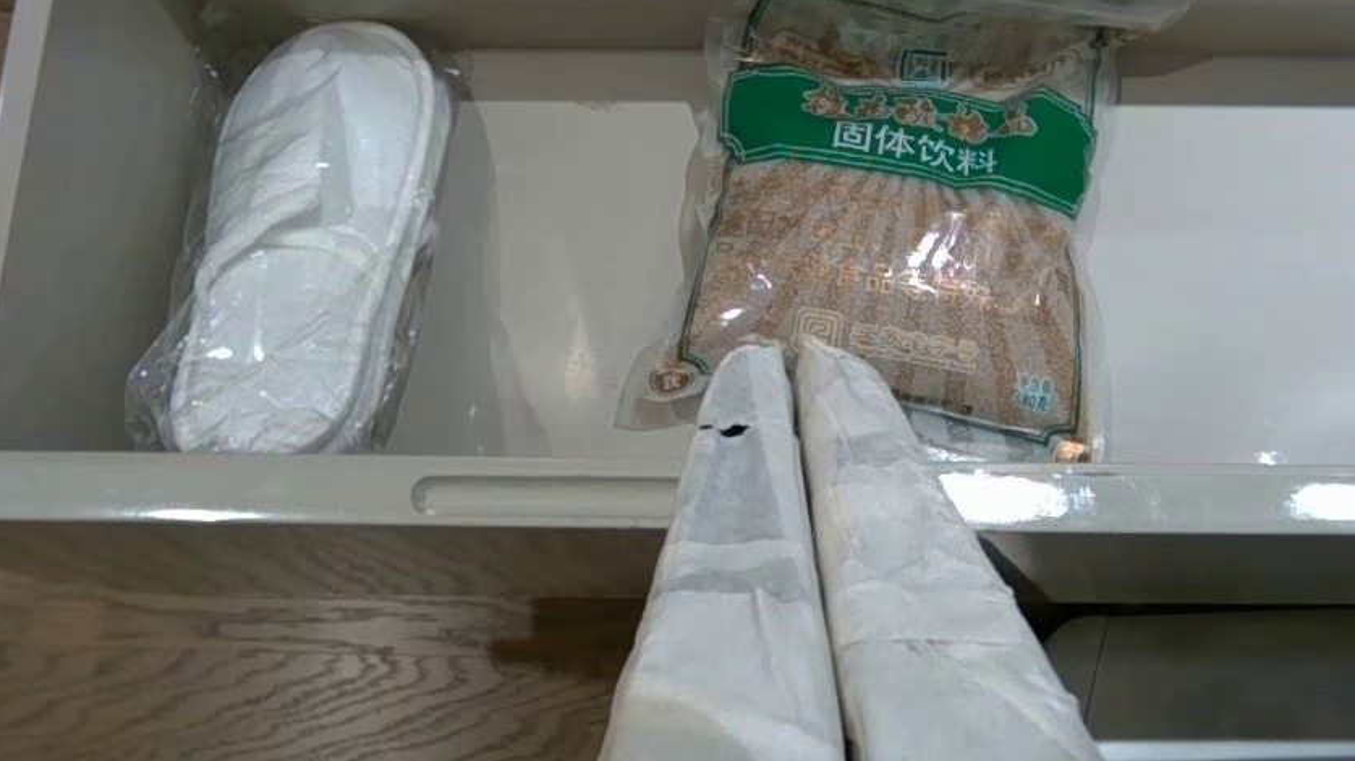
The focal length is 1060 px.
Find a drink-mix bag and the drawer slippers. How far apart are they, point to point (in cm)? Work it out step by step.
Drink-mix bag: pixel (905, 203), depth: about 51.6 cm
Drawer slippers: pixel (305, 232), depth: about 48.2 cm
Gap across the image: about 28.1 cm
Depth gap = 51.6 - 48.2 = 3.4 cm
Total distance = sqrt(gap across the image^2 + depth gap^2) = sqrt(28.1^2 + 3.4^2) = 28.3 cm
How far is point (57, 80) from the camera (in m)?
0.438
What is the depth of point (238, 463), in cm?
32.1
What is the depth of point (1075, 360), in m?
0.516
